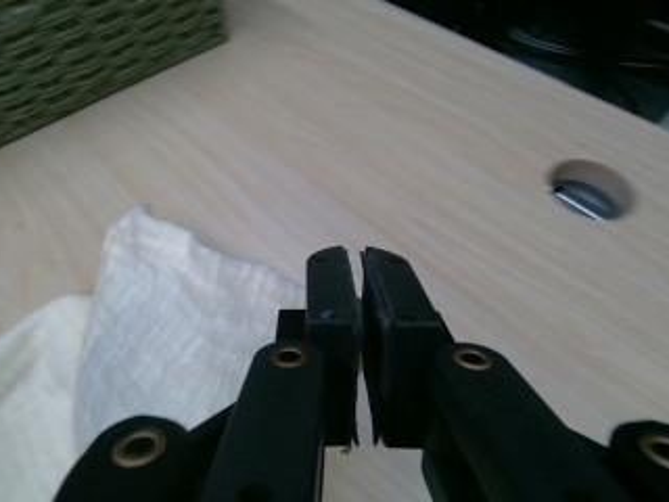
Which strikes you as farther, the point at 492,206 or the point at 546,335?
the point at 492,206

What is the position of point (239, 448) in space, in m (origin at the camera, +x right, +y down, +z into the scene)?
(-0.011, 0.022, 0.050)

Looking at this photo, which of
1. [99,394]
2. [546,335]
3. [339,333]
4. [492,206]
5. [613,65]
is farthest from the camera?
[613,65]

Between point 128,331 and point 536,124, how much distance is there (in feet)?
0.924

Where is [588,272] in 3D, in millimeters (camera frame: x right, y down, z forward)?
(131, 11, 243)

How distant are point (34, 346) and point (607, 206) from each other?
0.323m

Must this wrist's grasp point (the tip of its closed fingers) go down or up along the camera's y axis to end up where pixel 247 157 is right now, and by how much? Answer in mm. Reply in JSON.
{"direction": "up", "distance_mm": 66}

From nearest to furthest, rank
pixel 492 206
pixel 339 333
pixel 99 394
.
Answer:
pixel 339 333 → pixel 99 394 → pixel 492 206

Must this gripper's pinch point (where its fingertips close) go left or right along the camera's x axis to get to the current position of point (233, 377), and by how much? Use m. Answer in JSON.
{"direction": "left", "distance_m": 0.049}

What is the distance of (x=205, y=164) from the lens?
28.6cm

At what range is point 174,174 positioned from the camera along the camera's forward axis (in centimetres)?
28.0

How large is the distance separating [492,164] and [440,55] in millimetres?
120

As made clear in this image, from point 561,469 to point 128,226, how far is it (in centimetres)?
25.2

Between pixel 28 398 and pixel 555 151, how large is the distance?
0.323 m

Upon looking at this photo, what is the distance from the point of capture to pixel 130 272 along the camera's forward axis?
0.779ft

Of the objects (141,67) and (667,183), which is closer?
(667,183)

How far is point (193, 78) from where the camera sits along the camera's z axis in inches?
13.33

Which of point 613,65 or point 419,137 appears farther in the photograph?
point 613,65

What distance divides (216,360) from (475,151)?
0.203m

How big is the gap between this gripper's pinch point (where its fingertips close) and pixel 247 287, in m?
0.131

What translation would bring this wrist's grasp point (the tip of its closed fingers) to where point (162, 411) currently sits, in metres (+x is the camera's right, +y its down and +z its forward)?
(-0.079, 0.064, 0.084)

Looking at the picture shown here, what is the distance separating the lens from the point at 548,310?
0.230 metres

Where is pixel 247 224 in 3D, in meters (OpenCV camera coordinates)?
(-0.050, -0.015, 0.258)

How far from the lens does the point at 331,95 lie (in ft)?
1.070

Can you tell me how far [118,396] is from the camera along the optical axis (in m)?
0.200

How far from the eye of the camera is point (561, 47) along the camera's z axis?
1532mm

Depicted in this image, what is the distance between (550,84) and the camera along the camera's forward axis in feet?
1.102
